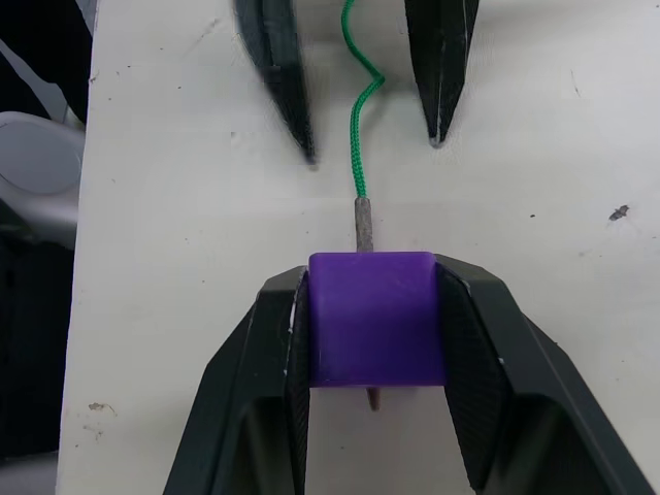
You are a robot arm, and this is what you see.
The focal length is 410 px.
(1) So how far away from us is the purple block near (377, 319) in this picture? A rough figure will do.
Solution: Maybe 8 cm.
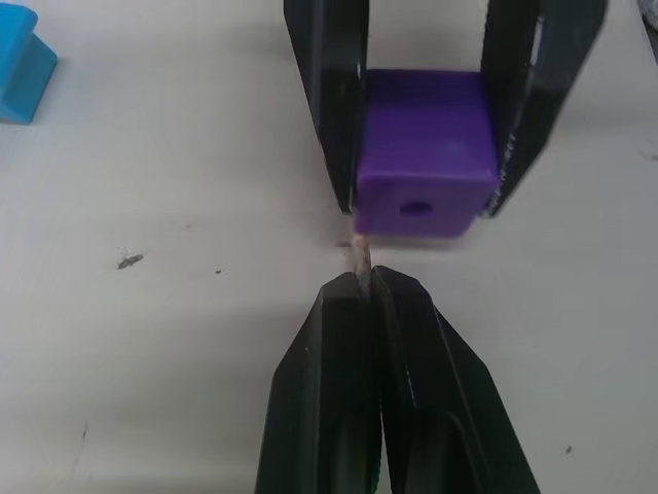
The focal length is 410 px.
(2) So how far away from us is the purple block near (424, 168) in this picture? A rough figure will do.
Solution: Maybe 8 cm.
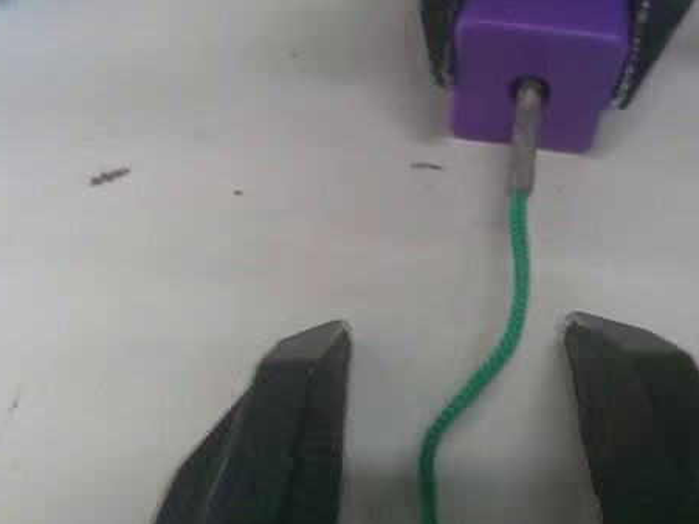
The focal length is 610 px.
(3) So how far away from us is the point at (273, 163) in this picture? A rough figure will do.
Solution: Maybe 12 cm.
